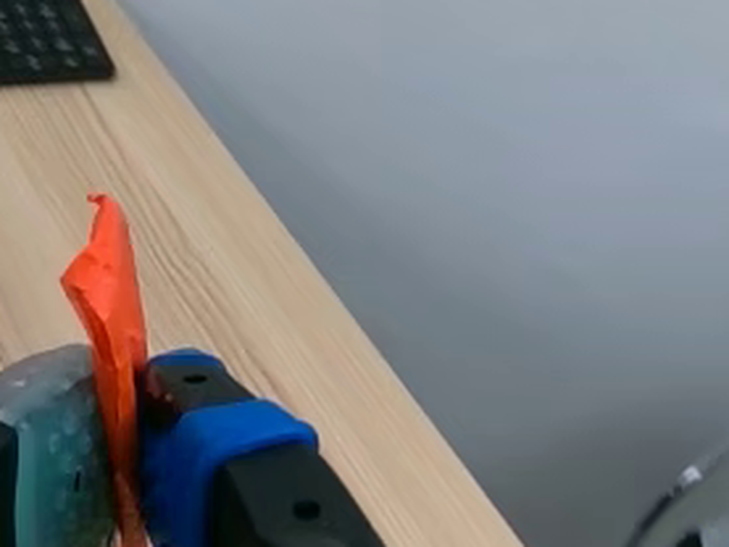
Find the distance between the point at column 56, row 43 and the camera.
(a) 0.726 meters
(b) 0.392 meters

a

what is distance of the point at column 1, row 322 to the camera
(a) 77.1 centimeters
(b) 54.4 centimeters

b

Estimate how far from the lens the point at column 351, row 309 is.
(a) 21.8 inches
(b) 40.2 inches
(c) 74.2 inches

b

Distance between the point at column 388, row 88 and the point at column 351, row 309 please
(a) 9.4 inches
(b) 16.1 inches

a

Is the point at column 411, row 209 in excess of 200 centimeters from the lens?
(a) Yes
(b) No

b

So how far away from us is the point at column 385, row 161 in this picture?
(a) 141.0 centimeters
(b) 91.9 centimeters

b

